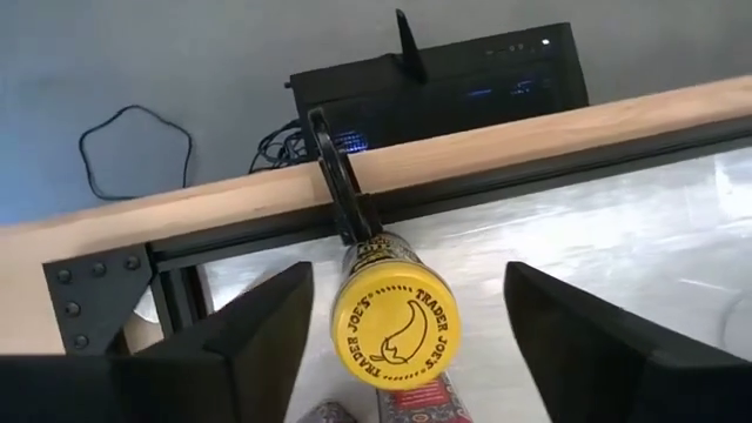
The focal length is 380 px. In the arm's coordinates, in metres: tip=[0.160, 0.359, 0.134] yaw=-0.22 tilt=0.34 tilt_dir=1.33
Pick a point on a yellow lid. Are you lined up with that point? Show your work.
Yellow lid: pixel (395, 317)
Spot straight below the gripper: (407, 268)
Error right in the picture ≈ -0.004 m
Error up in the picture ≈ -0.017 m
Picture right, in the arm's axes = (cos(yaw), sin(yaw)) = (cos(-0.22), sin(-0.22)) = (0.976, -0.218)
Picture up, in the arm's axes = (-sin(yaw), cos(yaw)) = (0.218, 0.976)
Move = error right × picture right + error up × picture up = -0.004 × (0.976, -0.218) + (-0.017) × (0.218, 0.976) = (-0.008, -0.016) m
New position = tip + move = (0.160, 0.359) + (-0.008, -0.016) = (0.152, 0.343) m
Distance to move = √((-0.008)² + (-0.016)²) = 0.018 m
Lined up (within 0.02 m)? 0.018 < 0.02, so yes
